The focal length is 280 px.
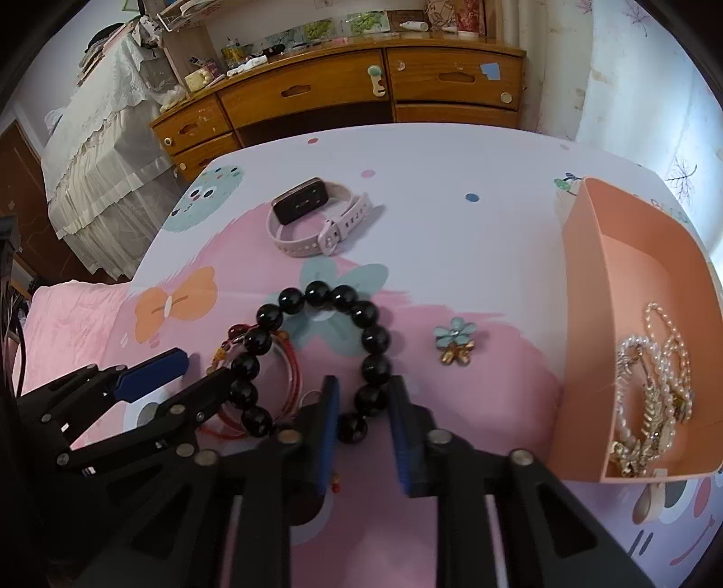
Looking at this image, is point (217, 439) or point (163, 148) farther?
point (163, 148)

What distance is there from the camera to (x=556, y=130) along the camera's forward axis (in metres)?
0.36

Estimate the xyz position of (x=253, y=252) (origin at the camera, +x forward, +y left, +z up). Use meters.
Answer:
(0.195, 0.083, 0.045)

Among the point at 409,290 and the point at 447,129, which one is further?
the point at 447,129

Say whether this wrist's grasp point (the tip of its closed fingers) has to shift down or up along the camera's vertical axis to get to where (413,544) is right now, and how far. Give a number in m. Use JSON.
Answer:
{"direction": "down", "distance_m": 0.070}

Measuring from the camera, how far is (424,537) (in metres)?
0.09

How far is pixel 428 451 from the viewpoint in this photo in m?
0.07

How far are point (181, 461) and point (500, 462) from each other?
0.10 metres

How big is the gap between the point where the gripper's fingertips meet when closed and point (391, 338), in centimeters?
3.0

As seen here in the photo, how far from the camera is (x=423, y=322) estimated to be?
145 mm

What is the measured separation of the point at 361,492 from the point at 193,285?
191mm

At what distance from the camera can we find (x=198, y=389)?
4.38 inches

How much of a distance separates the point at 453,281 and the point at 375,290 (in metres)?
0.05

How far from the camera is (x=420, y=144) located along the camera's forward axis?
23.3cm

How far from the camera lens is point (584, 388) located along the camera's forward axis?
0.294ft

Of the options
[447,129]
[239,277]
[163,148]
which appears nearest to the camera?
[239,277]

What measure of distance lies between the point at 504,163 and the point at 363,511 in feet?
0.91

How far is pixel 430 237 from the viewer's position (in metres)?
0.17

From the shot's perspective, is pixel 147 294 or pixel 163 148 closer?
pixel 147 294

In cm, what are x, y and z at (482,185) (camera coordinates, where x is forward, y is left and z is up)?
(19.0, -9.6, 10.1)

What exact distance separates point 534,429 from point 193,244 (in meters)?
0.29

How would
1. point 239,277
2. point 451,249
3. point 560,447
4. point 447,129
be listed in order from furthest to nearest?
point 447,129 → point 239,277 → point 451,249 → point 560,447

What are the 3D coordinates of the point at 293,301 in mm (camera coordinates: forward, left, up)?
(148, 38, 6)

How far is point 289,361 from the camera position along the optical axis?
0.14m

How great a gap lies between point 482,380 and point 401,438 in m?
0.06

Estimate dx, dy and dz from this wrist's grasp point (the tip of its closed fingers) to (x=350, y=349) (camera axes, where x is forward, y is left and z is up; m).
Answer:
(0.015, 0.008, 0.016)

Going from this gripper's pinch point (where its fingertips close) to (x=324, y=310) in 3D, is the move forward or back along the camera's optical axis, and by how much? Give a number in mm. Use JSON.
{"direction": "forward", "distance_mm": 30}
